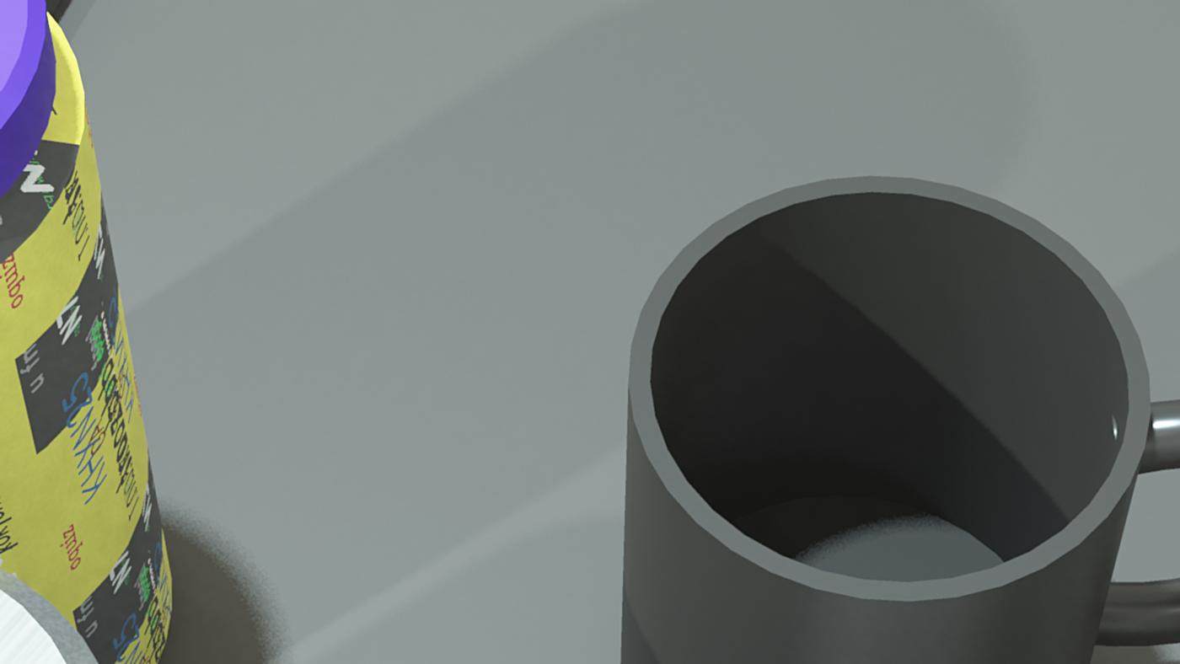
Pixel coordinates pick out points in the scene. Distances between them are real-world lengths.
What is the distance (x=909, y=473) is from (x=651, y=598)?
7.4 centimetres

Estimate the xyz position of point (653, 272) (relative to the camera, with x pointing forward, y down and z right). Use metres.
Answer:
(0.573, -0.010, 0.011)

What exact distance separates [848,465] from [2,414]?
0.155 meters

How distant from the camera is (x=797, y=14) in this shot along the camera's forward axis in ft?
1.997

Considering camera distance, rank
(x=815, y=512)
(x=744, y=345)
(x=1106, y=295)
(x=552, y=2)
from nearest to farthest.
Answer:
(x=1106, y=295) < (x=744, y=345) < (x=815, y=512) < (x=552, y=2)

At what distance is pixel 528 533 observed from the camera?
1.774ft

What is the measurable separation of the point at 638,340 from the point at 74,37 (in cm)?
18.5

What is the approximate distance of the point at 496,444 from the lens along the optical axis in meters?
0.551

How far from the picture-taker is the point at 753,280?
1.593ft

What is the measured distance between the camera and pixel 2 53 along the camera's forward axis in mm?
409

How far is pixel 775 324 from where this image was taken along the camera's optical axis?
49.8cm

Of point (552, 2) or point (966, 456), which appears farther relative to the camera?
point (552, 2)

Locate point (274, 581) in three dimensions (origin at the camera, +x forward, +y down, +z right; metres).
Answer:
(0.535, 0.041, -0.051)

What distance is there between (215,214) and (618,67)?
0.079 m

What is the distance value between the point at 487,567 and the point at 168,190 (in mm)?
98

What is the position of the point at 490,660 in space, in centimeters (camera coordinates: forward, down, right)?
(52.6, 5.3, -1.6)

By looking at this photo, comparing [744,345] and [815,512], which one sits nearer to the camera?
[744,345]

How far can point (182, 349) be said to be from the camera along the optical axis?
0.562m

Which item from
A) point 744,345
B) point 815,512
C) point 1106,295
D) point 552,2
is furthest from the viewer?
point 552,2

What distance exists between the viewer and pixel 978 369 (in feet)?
1.649

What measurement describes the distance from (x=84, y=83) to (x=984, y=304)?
0.190 meters

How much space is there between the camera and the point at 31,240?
0.418 meters

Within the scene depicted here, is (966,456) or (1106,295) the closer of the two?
(1106,295)
